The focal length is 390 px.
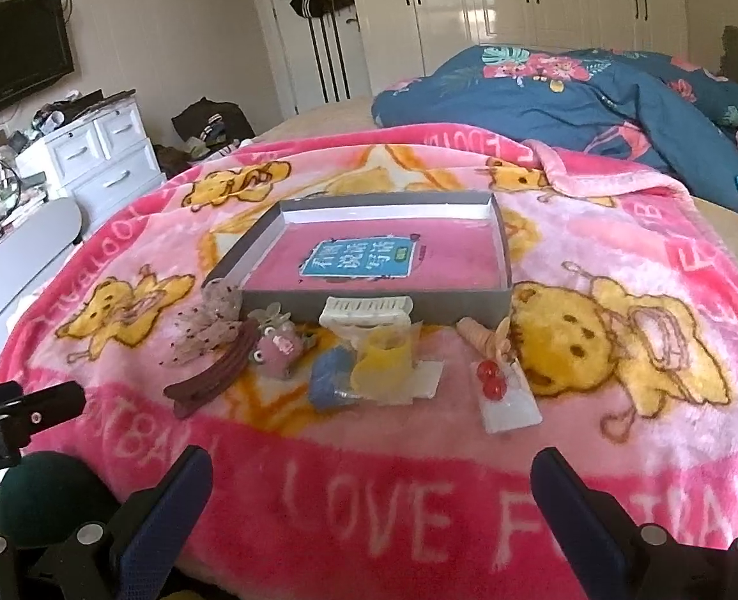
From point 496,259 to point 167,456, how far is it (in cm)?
37.8

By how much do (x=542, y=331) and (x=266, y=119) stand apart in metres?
3.476

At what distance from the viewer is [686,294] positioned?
32.8 cm

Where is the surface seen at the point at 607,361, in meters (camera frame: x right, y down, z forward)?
(0.193, 0.045, 0.273)

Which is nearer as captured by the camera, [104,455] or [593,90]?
[104,455]

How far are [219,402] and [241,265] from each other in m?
0.203

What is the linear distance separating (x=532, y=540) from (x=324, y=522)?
13.2 centimetres

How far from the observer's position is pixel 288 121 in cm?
144.6

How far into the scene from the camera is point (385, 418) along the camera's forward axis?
0.270 m

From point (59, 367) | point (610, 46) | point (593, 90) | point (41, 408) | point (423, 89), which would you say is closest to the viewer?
point (41, 408)

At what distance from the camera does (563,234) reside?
438 mm

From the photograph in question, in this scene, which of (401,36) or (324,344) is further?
(401,36)

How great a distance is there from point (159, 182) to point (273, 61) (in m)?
2.240

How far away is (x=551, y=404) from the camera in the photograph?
0.253 meters

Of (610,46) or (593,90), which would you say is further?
(610,46)

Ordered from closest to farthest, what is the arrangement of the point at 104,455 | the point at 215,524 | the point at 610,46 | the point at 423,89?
the point at 215,524 → the point at 104,455 → the point at 423,89 → the point at 610,46

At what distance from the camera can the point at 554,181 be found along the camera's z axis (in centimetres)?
53.8

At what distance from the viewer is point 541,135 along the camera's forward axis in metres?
0.626

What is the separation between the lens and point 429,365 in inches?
11.82

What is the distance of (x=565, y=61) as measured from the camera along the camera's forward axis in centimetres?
59.4

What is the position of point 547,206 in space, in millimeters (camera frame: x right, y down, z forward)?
(247, -136, 500)

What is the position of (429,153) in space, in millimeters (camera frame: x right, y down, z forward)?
(108, -271, 680)

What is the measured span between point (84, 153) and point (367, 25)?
2.058 m
